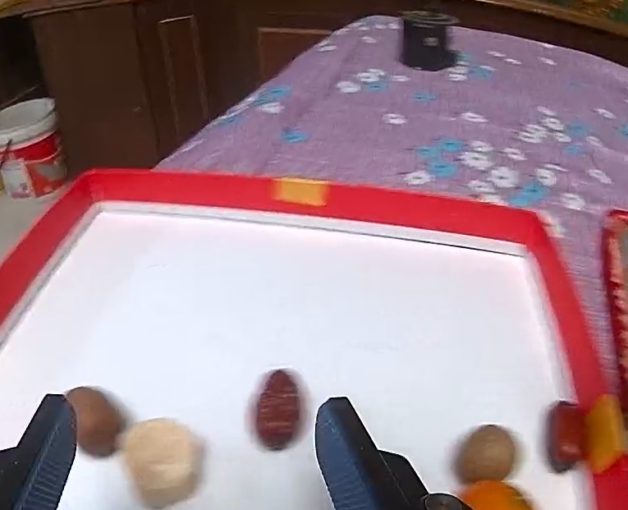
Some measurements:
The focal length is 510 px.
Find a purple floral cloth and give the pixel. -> [598, 148]
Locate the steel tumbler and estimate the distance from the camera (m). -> Not visible.
